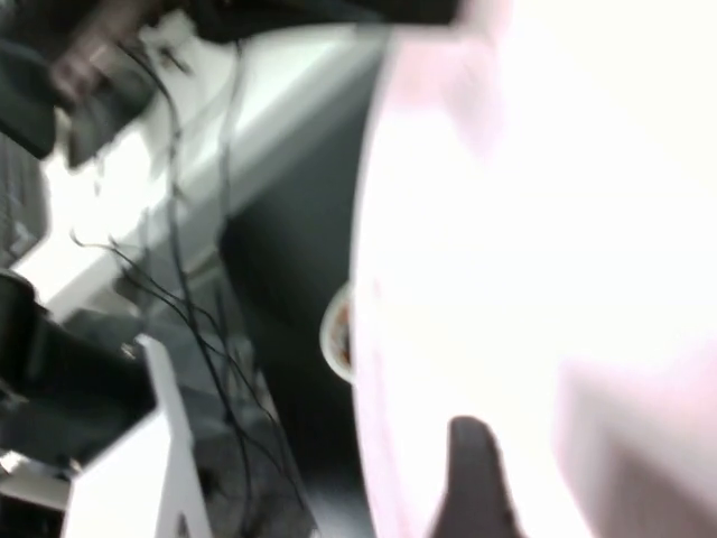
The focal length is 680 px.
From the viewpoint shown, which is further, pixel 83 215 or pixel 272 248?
pixel 83 215

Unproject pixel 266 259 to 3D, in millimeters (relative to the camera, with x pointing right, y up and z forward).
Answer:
(-77, 20, 574)

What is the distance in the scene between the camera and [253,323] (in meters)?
0.546

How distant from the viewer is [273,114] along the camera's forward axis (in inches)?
25.71

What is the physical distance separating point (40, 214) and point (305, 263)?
1.404 feet

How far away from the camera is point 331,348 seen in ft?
1.583

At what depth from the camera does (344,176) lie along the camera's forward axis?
568 millimetres

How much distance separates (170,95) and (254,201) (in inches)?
9.52

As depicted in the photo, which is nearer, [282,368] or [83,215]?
[282,368]

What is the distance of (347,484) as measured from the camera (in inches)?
16.93

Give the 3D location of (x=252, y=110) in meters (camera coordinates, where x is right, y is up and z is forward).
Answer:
(-0.102, 0.170, 0.670)

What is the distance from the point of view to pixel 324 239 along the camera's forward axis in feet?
1.791

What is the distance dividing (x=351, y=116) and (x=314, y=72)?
77mm

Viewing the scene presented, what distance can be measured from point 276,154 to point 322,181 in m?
0.076

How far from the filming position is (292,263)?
1.811 feet

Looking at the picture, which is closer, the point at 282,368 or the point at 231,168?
the point at 282,368

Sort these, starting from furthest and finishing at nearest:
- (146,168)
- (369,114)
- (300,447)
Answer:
(146,168), (369,114), (300,447)

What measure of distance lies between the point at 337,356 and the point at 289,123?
263mm

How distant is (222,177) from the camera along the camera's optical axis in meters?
0.660

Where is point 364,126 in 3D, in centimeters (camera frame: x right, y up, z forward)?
(0.7, 13.5, 58.0)

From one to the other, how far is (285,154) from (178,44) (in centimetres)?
30.0

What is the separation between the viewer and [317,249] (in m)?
0.545

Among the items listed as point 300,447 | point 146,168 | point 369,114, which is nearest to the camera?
point 300,447
